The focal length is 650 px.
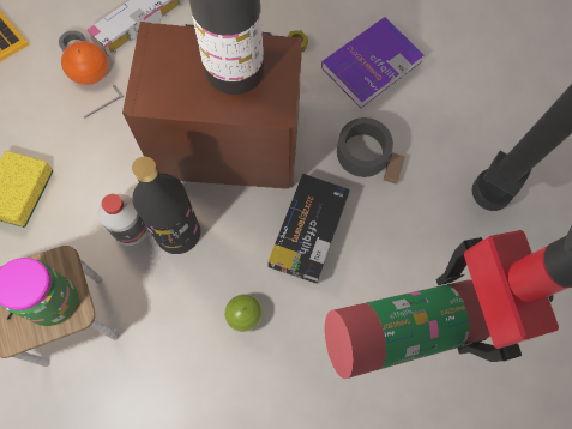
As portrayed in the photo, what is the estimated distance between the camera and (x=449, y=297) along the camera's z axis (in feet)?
2.429

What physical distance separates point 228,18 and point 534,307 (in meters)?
0.491

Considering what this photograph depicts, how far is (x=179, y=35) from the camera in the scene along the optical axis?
1.009m

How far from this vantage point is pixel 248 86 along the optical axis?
0.966m

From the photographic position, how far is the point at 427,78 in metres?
1.272

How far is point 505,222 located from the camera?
3.854 feet

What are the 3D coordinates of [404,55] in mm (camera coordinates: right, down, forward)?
(237, -318, 1259)

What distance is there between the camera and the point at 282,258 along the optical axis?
111.4 centimetres

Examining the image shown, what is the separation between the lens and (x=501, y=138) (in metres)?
1.230

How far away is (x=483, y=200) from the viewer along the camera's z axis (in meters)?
1.155

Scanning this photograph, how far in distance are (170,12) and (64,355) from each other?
0.668 m

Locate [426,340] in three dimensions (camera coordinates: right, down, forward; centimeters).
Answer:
(15.8, 14.2, 71.8)

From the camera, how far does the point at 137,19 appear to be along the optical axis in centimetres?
125.9

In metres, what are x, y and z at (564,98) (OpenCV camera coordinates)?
(0.335, -0.139, 0.734)
